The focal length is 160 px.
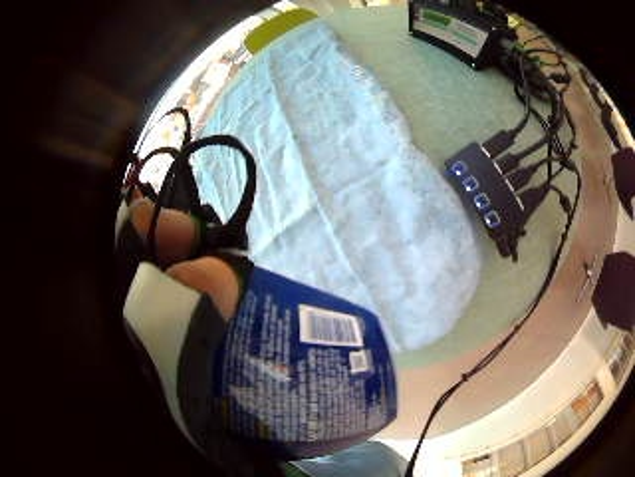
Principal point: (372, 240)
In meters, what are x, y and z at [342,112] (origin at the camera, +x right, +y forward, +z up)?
(-0.037, 0.153, 0.153)

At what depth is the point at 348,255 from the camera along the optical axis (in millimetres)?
187

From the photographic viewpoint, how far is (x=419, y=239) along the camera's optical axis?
163 mm

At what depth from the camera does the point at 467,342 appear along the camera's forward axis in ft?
0.599

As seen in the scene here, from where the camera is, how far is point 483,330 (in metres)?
0.174

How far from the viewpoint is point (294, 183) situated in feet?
0.594

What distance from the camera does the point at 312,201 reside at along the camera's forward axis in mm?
181

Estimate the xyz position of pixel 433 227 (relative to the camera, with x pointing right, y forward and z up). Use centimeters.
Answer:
(6.0, 15.3, 1.3)

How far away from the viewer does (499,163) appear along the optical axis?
0.357 ft

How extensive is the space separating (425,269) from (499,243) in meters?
0.081

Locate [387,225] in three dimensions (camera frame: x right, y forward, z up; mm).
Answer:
(16, 171, 16)

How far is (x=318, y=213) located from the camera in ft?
0.601

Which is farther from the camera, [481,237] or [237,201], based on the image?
[237,201]

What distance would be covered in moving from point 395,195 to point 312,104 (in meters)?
0.171

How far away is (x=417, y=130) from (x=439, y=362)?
1.074ft

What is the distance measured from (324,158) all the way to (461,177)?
0.151m

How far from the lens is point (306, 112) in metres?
0.160

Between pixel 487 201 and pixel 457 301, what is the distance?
0.103 m

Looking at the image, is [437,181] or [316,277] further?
[316,277]

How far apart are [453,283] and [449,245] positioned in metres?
0.039
